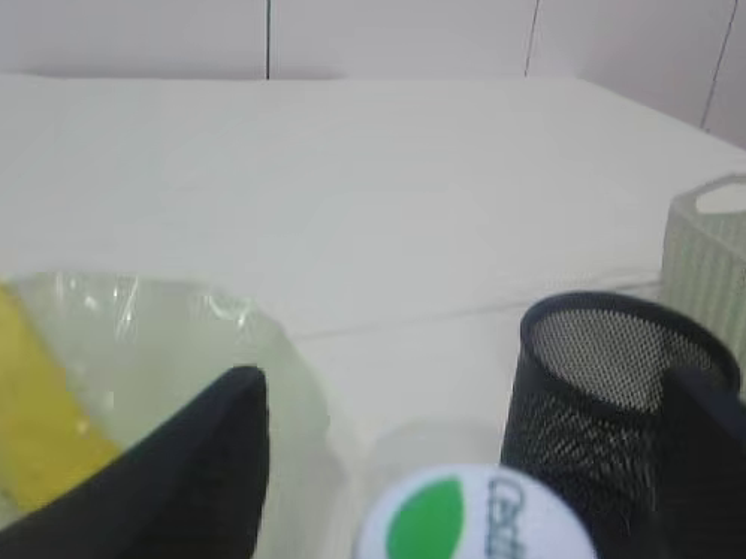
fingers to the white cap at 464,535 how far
3.2 centimetres
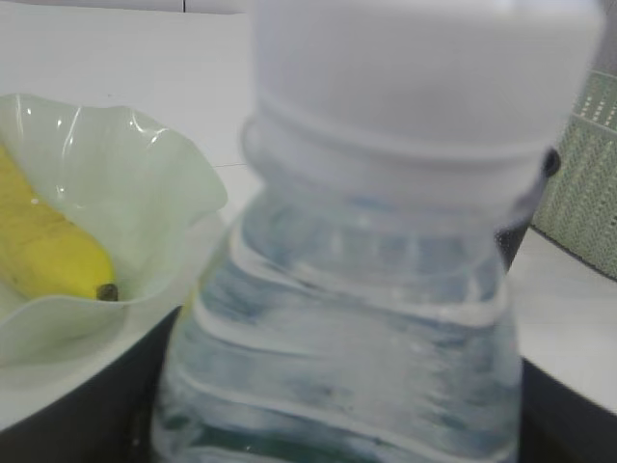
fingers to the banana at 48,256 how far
13.1 centimetres
